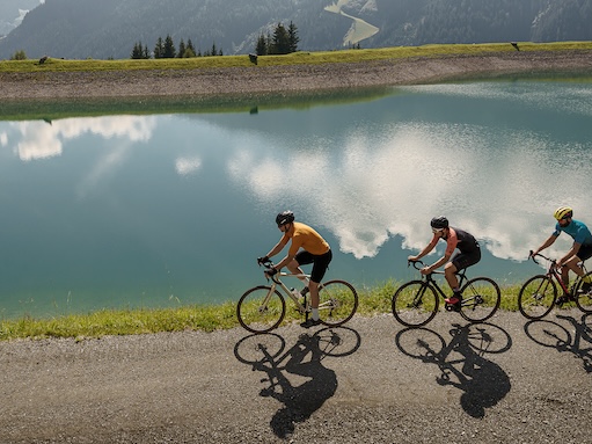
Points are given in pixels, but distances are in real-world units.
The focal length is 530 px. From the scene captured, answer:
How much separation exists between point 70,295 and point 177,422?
1140 centimetres

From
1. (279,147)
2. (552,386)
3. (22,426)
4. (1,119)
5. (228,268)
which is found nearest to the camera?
(22,426)

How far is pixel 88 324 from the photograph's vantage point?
13239mm

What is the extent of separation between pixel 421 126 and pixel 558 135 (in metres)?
12.2

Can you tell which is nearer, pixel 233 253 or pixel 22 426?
pixel 22 426

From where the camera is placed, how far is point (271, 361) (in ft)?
38.6

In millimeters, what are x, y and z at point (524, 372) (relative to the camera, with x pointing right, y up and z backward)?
(4662, -3122, -11679)

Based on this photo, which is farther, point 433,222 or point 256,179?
point 256,179

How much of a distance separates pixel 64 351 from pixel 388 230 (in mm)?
18052

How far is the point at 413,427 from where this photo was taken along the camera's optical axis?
9914mm

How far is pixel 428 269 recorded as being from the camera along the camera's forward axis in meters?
13.3

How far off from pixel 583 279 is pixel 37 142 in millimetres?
51131

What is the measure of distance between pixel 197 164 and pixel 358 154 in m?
13.3

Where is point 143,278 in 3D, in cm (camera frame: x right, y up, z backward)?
(-618, -229, -2076)

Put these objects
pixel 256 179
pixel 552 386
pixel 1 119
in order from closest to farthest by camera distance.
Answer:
pixel 552 386, pixel 256 179, pixel 1 119

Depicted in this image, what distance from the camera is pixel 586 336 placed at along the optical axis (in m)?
13.3

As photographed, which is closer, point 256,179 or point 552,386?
point 552,386

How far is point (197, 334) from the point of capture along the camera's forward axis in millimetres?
12693

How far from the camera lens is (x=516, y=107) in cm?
6850

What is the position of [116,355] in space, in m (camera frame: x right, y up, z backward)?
(-4.10, -3.04, -11.65)

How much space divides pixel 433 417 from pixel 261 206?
2151cm

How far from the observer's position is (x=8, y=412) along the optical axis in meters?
9.65

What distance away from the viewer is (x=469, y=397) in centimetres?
1080
